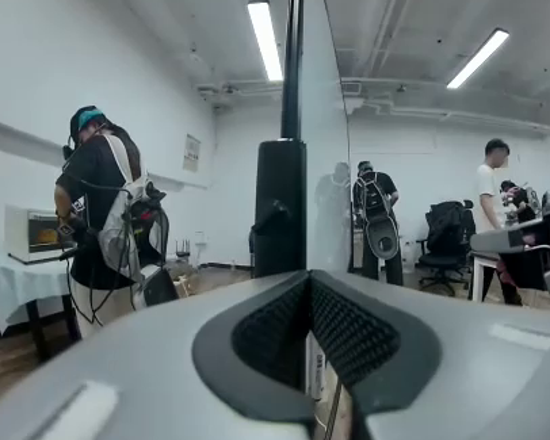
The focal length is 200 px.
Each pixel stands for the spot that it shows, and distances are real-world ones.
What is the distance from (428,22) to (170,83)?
3.81 metres

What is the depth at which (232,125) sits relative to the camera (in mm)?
3749

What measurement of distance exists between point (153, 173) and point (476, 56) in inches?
167.27

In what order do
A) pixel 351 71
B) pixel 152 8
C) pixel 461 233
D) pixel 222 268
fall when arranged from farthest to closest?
pixel 222 268
pixel 351 71
pixel 461 233
pixel 152 8

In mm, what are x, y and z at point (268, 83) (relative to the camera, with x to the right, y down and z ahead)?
(-174, -2284, 2975)

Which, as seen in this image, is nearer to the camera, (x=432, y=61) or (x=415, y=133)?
(x=432, y=61)

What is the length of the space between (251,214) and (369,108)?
9.957ft

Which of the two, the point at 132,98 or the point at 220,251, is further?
the point at 220,251

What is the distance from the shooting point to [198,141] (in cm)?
331.5

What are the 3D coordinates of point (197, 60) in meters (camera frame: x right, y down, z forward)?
(-1.144, -2.058, 2.186)

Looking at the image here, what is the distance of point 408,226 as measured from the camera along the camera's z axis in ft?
10.56

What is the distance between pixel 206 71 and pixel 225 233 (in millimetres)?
2741

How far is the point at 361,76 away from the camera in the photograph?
2.70 m

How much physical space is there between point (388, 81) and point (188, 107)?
3.29 m

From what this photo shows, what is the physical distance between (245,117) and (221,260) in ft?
9.06

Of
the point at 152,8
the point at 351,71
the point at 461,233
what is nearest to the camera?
the point at 152,8

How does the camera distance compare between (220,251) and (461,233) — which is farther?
(220,251)

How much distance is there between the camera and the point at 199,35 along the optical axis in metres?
2.05

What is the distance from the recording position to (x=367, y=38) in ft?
6.27

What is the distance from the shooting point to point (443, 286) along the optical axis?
7.351 ft

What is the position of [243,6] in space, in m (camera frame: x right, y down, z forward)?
(-0.495, -2.406, 1.584)

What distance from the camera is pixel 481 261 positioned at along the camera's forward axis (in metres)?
1.02

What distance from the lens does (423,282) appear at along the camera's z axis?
8.313 feet
